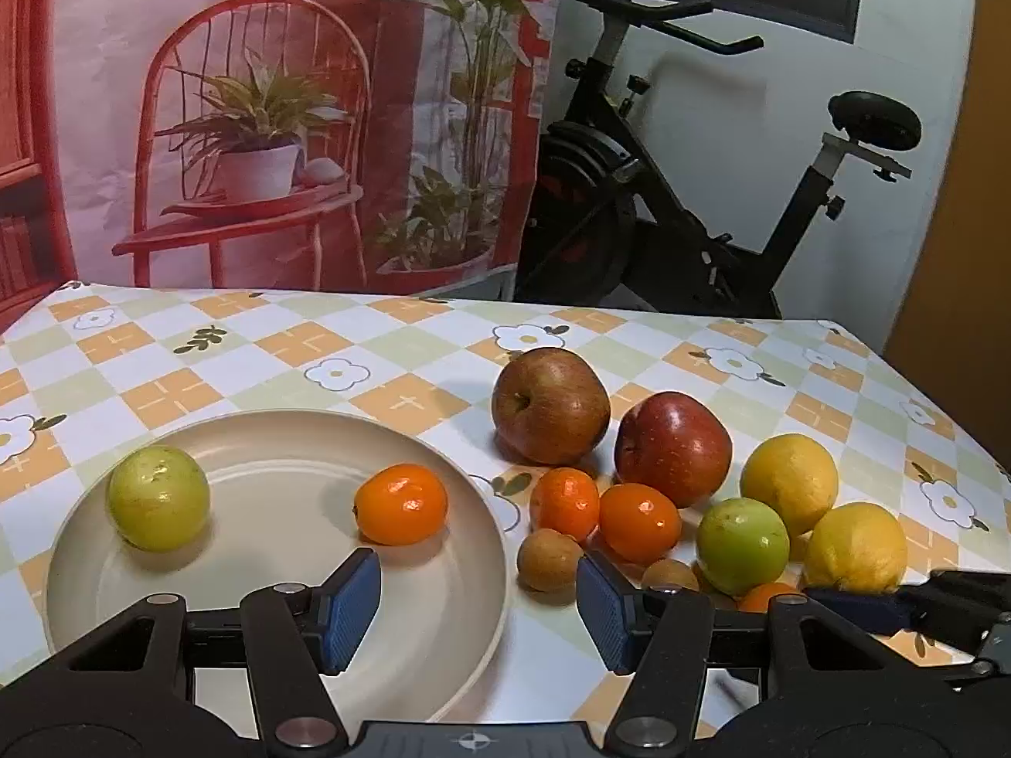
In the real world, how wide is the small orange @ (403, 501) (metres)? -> Roughly 0.041 metres.
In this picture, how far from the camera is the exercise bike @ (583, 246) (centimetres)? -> Roughly 137.9 centimetres.
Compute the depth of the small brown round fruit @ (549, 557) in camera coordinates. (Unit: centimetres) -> Roughly 23.8 centimetres.
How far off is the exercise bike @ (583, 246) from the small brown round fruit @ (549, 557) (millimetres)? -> Roughly 1269 millimetres.
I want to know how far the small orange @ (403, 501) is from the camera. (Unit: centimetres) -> Roughly 24.1 centimetres.
